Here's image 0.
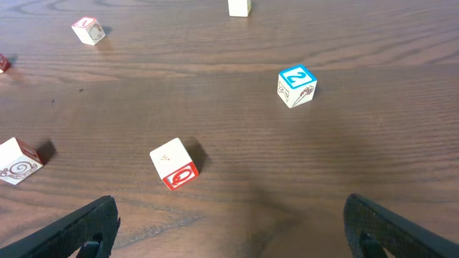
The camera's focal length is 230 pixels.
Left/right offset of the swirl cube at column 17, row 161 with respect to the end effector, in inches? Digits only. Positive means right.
-8.1

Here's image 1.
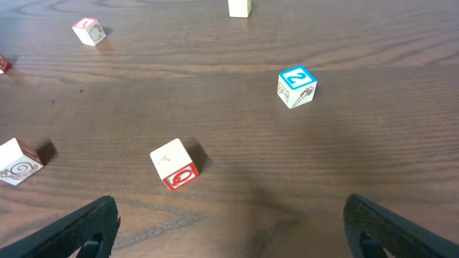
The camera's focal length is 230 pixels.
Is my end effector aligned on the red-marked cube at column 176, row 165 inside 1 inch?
nope

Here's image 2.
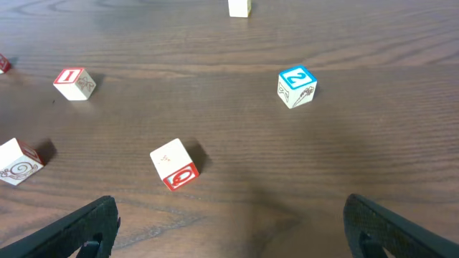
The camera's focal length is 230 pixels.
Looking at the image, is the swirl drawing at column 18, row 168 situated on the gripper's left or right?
left

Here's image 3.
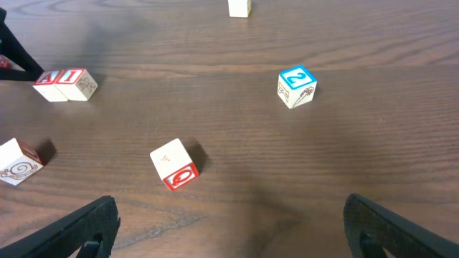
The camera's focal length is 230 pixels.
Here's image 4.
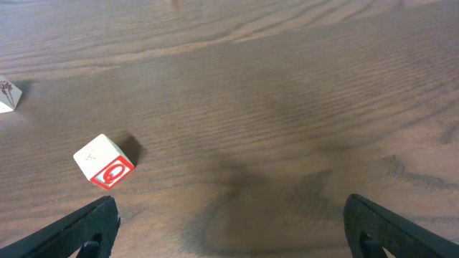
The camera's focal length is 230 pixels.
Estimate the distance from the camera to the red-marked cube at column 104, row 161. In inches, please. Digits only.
7.4

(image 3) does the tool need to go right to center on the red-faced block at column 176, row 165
nope

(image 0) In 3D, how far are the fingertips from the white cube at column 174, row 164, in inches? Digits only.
4.7

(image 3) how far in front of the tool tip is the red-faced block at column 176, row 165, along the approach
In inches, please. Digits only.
3.9

